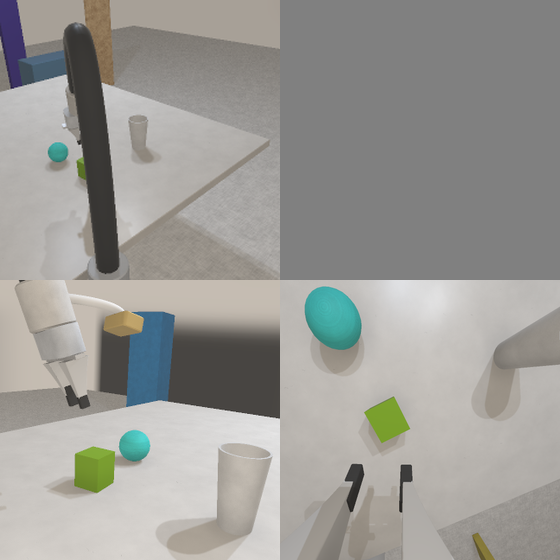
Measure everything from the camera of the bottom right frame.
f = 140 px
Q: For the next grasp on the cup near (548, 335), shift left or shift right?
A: Right
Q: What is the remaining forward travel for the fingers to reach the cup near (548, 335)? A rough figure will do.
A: Approx. 9 centimeters
